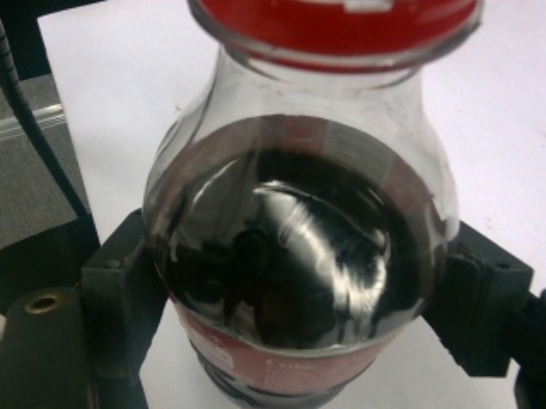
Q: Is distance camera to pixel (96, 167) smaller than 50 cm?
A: Yes
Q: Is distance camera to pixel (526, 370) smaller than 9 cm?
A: Yes
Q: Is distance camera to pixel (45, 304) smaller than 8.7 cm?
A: Yes
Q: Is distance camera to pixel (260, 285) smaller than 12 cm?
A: Yes
